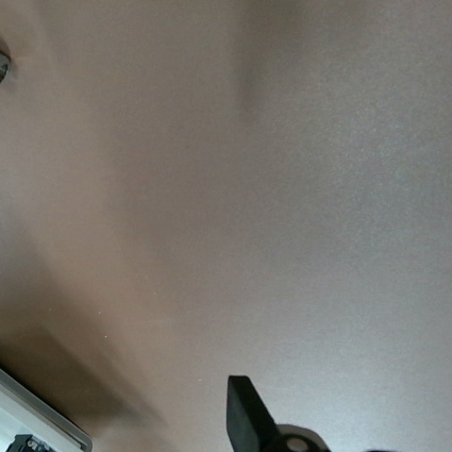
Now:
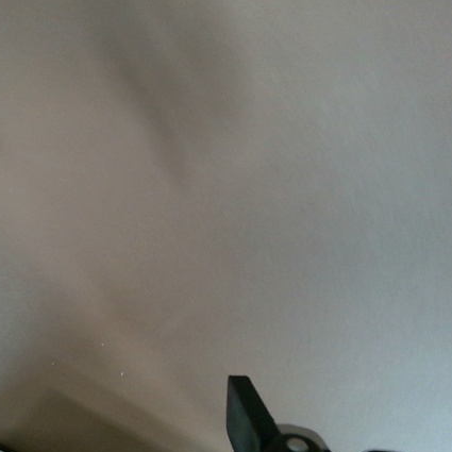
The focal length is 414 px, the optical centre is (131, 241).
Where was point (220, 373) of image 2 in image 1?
[185, 364]
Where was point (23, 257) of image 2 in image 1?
[61, 232]
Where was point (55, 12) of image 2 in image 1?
[176, 81]
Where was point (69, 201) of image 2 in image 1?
[120, 212]
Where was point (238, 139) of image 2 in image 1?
[280, 229]
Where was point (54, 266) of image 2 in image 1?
[85, 248]
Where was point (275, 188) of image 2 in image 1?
[291, 270]
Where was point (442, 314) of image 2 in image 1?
[368, 389]
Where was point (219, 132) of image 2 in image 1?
[268, 218]
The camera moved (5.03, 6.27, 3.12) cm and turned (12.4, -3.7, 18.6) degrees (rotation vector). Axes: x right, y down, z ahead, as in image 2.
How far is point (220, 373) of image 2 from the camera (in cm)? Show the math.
Match in image 1: (185, 364)
Lens distortion: small
With the camera's turn undone = (185, 364) rotated by (-12.4, 3.7, -18.6) degrees = (274, 439)
Shift in y = 439 - 373 = 66 px
Pixels from centre = 439 - 241 = 198 px
Depth = (focal length * move down - pixels from centre * move ahead) / shift = (414 * 6.27 - 198 * 3.12) / 66 = (2595.78 - 617.76) / 66 = 1978.02 / 66 = 30.0 cm
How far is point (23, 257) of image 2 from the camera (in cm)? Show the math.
Match in image 1: (61, 232)
Lens distortion: small
With the camera's turn undone = (61, 232) rotated by (-12.4, 3.7, -18.6) degrees = (102, 340)
Shift in y = 340 - 257 = 83 px
Pixels from centre = 340 - 241 = 99 px
Depth = (focal length * move down - pixels from centre * move ahead) / shift = (414 * 6.27 - 99 * 3.12) / 83 = (2595.78 - 308.88) / 83 = 2286.9 / 83 = 27.6 cm
